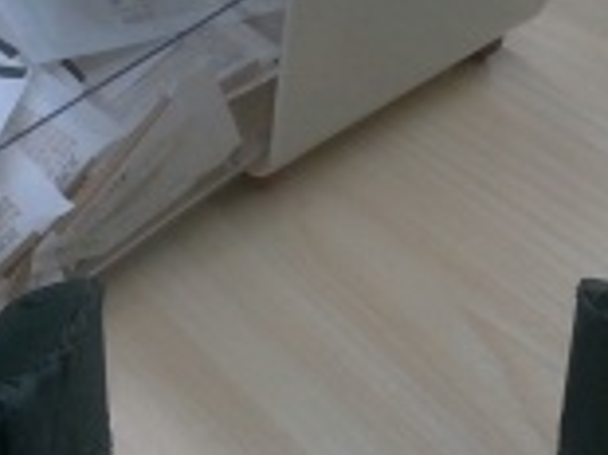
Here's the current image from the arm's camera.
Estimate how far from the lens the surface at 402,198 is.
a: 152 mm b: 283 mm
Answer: b
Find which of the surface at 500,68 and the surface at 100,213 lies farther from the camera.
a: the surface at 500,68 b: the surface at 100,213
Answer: a
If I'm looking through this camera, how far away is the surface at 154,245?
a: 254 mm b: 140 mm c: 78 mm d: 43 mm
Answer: a
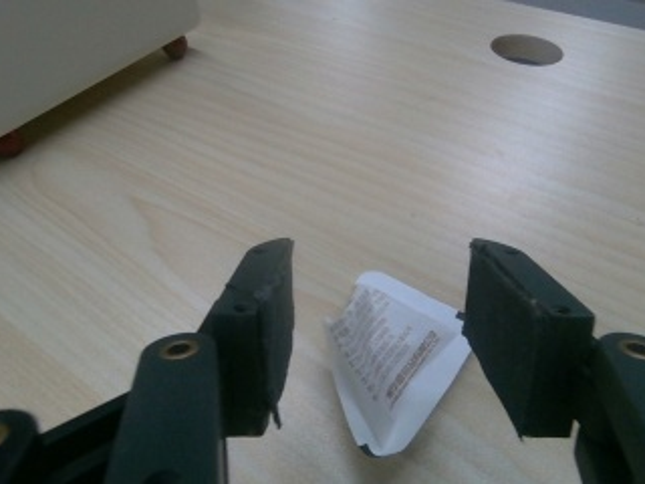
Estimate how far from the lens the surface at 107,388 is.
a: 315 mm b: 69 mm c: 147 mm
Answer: c
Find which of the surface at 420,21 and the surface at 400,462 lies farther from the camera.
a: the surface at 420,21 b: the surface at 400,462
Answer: a
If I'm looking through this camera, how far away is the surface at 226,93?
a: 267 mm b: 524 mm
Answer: a
